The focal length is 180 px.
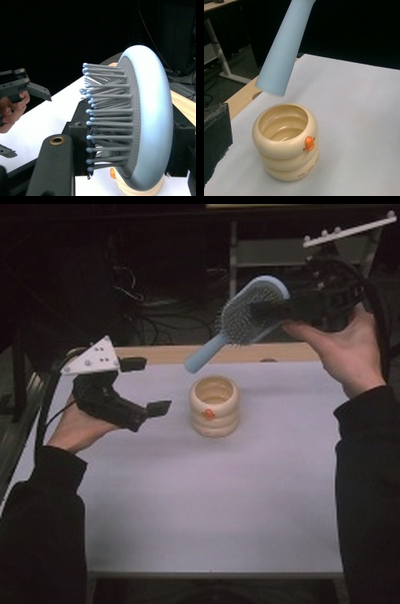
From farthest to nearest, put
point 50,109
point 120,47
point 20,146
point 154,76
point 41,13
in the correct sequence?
1. point 120,47
2. point 41,13
3. point 50,109
4. point 20,146
5. point 154,76

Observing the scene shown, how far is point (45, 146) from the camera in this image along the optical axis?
6.6 cm

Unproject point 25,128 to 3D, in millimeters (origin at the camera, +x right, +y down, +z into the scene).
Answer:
(-228, 97, 573)

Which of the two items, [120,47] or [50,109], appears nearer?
[50,109]

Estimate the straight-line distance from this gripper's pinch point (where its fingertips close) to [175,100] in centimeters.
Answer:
48.6

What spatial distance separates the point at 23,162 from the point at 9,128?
0.638ft

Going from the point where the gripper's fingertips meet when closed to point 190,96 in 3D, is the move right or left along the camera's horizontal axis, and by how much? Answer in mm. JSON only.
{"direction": "right", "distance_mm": 725}

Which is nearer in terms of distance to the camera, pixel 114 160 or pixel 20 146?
pixel 114 160

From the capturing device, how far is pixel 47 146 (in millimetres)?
66

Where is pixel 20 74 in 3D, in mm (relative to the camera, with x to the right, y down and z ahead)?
(-127, -38, 294)

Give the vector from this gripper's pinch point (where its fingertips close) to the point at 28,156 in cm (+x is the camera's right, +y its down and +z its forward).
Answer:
(-20.4, 15.5, 38.5)

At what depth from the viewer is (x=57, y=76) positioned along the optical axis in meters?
1.38

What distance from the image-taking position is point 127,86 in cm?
8.3

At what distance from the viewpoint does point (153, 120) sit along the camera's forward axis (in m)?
0.07

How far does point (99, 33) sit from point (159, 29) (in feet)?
1.59

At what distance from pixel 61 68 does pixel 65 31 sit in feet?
0.91

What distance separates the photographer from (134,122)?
7.6 cm

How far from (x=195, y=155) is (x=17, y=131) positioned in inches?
23.21

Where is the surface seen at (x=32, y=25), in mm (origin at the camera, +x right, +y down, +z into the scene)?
(-403, -445, 1107)

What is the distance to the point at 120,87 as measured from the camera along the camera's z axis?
3.31 inches

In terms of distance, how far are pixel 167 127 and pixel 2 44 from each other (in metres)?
1.20

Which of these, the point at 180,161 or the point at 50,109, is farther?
the point at 50,109

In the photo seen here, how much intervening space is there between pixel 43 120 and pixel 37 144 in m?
0.09

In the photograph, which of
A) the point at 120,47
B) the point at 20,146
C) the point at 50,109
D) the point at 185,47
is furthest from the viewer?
the point at 120,47

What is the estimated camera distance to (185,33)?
1.31m

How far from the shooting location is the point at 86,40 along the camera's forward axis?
1.38 metres

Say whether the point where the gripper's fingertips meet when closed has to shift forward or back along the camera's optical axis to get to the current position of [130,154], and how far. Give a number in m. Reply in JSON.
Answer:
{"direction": "back", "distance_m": 0.036}
